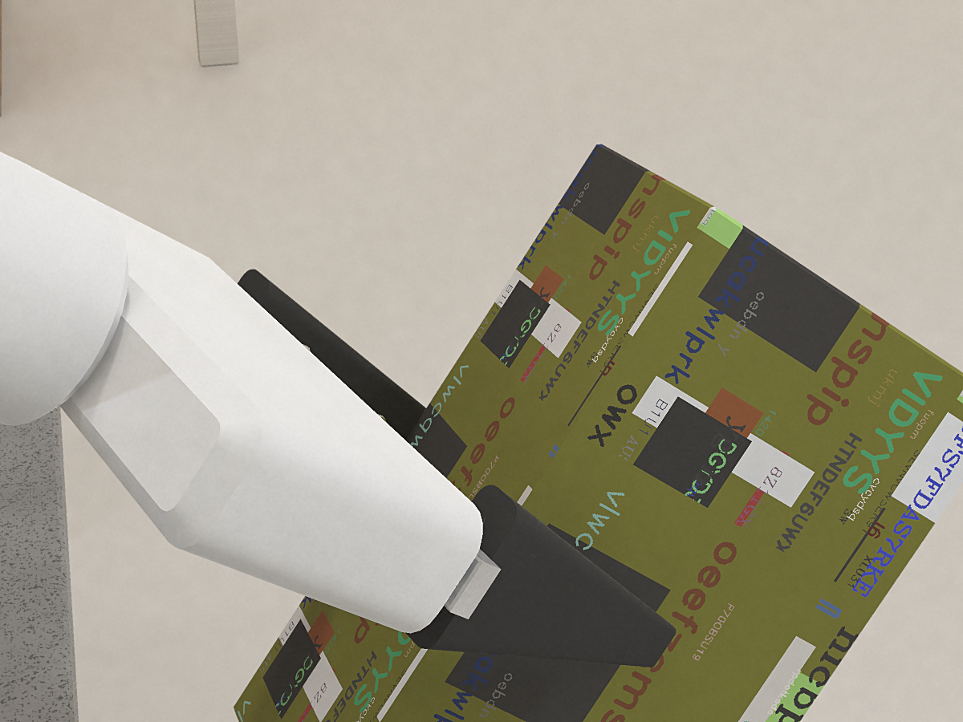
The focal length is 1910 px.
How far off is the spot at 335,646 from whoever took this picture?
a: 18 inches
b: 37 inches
a
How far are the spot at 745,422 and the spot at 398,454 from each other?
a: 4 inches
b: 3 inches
a
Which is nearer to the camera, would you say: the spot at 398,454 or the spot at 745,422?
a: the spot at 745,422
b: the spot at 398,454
b
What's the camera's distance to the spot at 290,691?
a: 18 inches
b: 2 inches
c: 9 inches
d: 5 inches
a
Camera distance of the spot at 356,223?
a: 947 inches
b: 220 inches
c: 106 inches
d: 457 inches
c
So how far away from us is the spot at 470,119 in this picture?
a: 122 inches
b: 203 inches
a
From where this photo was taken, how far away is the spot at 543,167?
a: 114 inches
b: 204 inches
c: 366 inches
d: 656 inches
a
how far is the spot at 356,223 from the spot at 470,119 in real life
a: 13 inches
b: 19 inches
b
